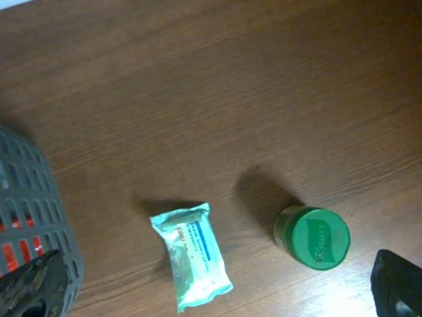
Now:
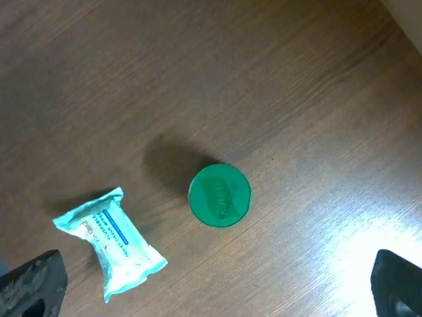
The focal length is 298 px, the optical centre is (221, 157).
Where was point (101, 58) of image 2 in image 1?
[223, 81]
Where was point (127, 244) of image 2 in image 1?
[209, 260]
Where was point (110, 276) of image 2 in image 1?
[187, 287]
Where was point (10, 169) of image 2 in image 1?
[112, 157]
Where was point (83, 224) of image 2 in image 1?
[177, 229]
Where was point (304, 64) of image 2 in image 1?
[399, 138]
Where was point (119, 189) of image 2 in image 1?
[206, 205]
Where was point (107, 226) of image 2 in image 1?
[196, 237]
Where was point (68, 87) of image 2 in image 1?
[187, 98]
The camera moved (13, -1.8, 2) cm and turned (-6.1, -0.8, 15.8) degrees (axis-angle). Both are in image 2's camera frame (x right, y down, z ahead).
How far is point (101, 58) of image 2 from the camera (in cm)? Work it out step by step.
Match in image 1: (223, 81)
Lens distortion: small
With the camera's turn undone = (223, 81) rotated by (6.1, 0.8, -15.8) degrees = (201, 48)
Parallax in x = 201 − 101 = 100 px
Pixels from centre = 201 − 221 = -20 px
Depth = (focal length × move right − pixels from centre × move ahead) ÷ parallax = (298 × 13 − (-20) × 2) ÷ 100 = (3874 − (-40)) ÷ 100 = 3914 ÷ 100 = 39.1 cm
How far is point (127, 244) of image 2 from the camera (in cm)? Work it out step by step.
Match in image 1: (209, 260)
Lens distortion: small
With the camera's turn undone = (209, 260) rotated by (6.1, 0.8, -15.8) degrees = (237, 225)
Parallax in x = 237 − 127 = 110 px
Pixels from centre = 237 − 221 = 16 px
Depth = (focal length × move right − pixels from centre × move ahead) ÷ parallax = (298 × 13 − 16 × 2) ÷ 110 = (3874 − 32) ÷ 110 = 3842 ÷ 110 = 34.9 cm
